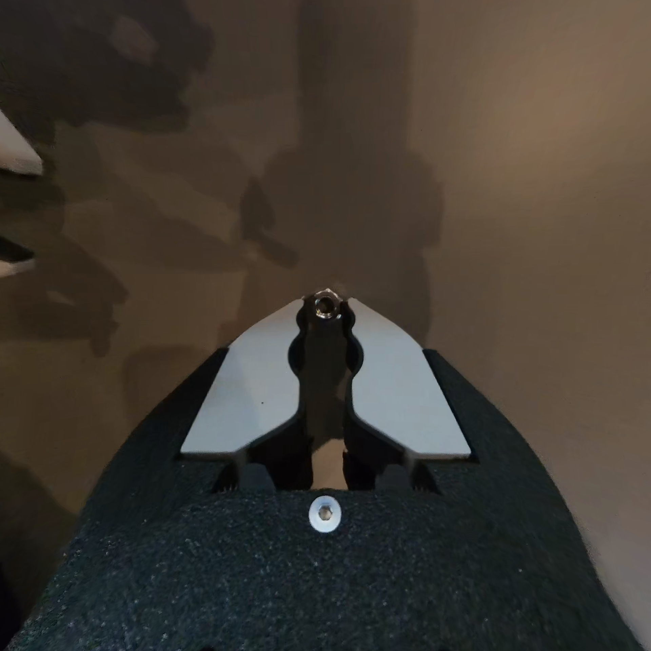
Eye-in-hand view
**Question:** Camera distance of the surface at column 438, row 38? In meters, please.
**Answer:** 0.116 m

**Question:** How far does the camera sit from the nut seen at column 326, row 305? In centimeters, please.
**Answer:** 14.1 cm

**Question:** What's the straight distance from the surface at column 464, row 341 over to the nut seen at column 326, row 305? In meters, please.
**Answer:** 0.077 m

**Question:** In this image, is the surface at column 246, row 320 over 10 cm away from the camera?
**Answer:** yes

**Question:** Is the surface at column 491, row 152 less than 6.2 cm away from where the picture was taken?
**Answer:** no

